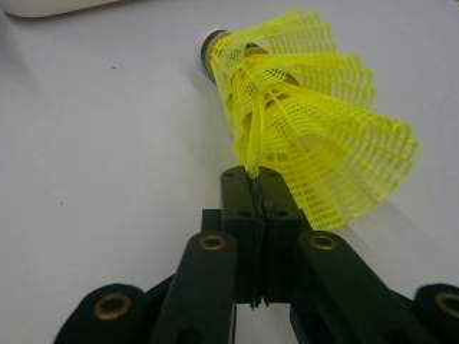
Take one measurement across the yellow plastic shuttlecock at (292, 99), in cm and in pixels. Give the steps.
Physical size ≈ 9.9 cm
Endpoints: (245, 30), (369, 209)
Size in the image = √((369 - 245)² + (209 - 30)²) = 218 px
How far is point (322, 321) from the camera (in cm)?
6.4
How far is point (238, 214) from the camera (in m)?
0.08
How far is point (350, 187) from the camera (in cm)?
14.4
